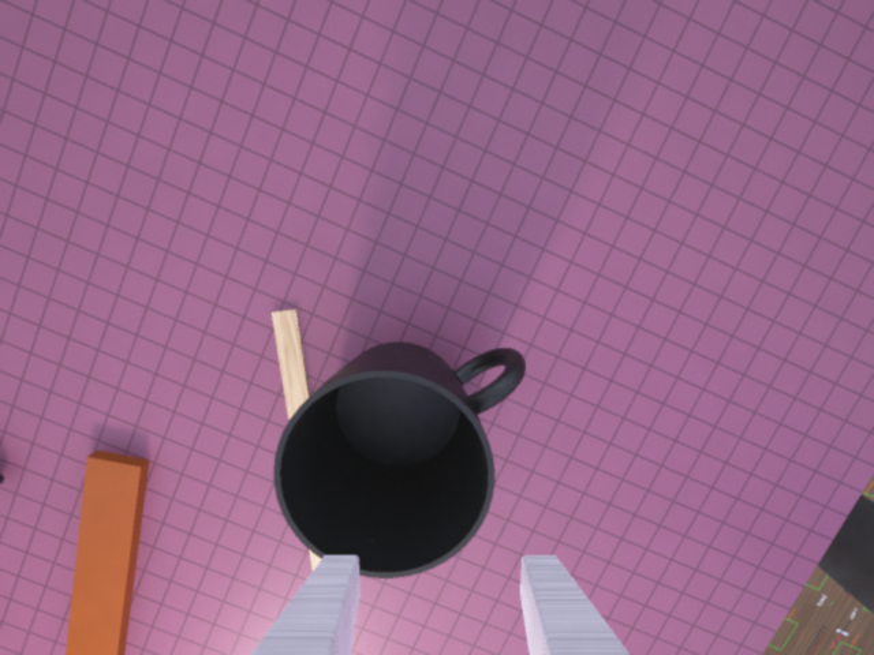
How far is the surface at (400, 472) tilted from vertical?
Roughly 6°.
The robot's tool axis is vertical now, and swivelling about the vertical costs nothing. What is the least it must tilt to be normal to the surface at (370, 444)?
Roughly 0°.
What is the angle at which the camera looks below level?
Roughly 80°.
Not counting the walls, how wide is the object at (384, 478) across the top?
Roughly 9.2 centimetres.
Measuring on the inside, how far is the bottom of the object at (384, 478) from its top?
Roughly 9.8 centimetres.
